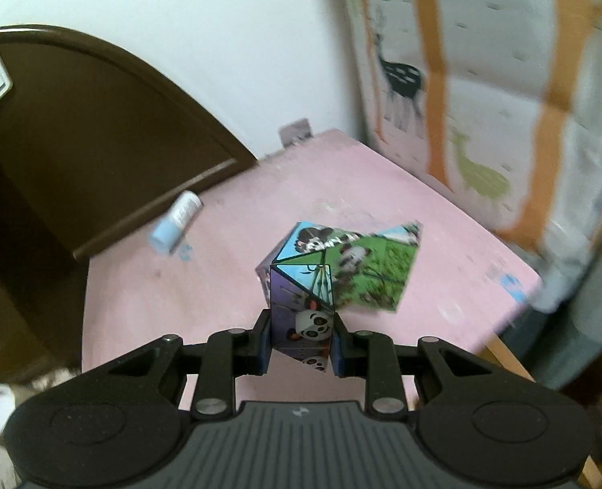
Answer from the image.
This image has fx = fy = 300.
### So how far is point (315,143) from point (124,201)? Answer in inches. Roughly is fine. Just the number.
12

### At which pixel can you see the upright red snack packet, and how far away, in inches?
not in the image

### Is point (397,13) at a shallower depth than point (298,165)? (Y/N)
Y

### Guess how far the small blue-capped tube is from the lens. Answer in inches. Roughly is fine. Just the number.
14

